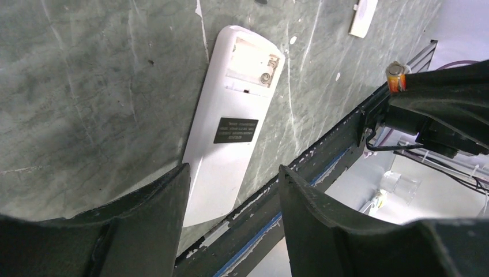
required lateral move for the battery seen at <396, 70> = right
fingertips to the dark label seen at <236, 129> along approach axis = 3 cm
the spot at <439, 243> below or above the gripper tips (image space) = below
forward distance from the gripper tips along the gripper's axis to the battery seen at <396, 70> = 5 cm
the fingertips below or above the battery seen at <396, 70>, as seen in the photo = below
